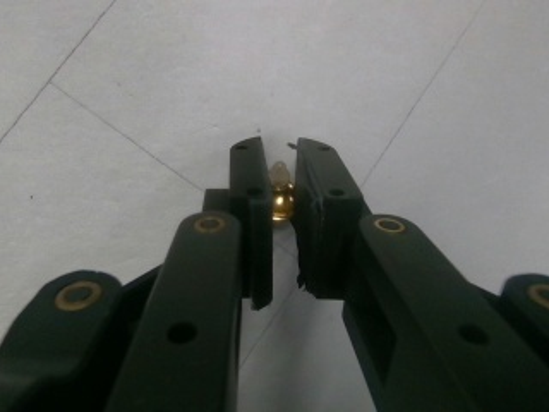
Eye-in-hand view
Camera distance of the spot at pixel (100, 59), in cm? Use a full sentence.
In camera coordinates, the spot at pixel (100, 59) has a depth of 10.6 centimetres.
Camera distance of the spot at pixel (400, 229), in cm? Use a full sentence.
In camera coordinates, the spot at pixel (400, 229) has a depth of 7.6 centimetres.
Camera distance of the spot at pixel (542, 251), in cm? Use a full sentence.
In camera coordinates, the spot at pixel (542, 251) has a depth of 11.9 centimetres.
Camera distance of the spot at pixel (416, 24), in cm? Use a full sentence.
In camera coordinates, the spot at pixel (416, 24) has a depth of 12.0 centimetres.
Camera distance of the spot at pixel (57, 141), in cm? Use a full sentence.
In camera coordinates, the spot at pixel (57, 141) has a depth of 10.2 centimetres.
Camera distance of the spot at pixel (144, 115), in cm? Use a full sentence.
In camera coordinates, the spot at pixel (144, 115) has a depth of 10.6 centimetres.
